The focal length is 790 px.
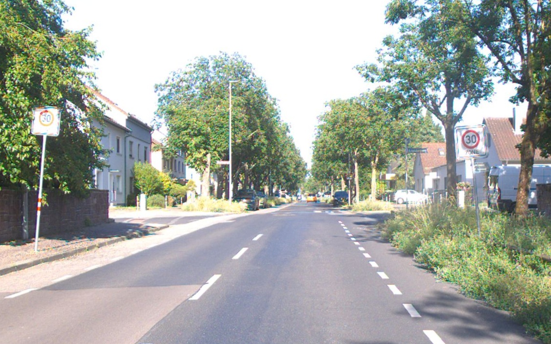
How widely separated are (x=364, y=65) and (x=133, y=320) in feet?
69.6

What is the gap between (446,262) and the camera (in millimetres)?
14155

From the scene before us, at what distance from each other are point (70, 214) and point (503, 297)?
20208 mm

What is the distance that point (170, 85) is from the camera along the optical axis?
6142 centimetres

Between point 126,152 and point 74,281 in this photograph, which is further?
point 126,152

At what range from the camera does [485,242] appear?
13.7 meters

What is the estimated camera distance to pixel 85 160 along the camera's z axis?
25910mm

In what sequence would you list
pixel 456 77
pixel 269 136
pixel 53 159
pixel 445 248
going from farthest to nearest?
pixel 269 136, pixel 456 77, pixel 53 159, pixel 445 248

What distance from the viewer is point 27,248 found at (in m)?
20.7

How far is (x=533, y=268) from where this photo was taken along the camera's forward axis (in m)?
10.5

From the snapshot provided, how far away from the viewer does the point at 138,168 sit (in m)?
66.4

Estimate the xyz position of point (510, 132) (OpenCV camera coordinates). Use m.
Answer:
(16.42, -2.65, 53.87)

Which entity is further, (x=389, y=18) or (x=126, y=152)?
(x=126, y=152)

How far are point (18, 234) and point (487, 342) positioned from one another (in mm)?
17971

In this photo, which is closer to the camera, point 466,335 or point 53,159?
point 466,335

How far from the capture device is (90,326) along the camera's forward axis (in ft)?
29.6

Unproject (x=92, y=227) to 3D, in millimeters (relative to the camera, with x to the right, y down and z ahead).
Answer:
(-6947, 2015, 30476)

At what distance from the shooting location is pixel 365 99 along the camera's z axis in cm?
5294

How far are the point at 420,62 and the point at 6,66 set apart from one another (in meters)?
14.8

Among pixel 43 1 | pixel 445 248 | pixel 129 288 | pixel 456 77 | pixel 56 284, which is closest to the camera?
pixel 129 288

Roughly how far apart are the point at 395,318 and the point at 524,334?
5.38 ft

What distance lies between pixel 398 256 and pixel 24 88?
9870 millimetres

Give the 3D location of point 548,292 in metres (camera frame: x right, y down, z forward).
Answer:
(3.13, 1.32, 8.81)
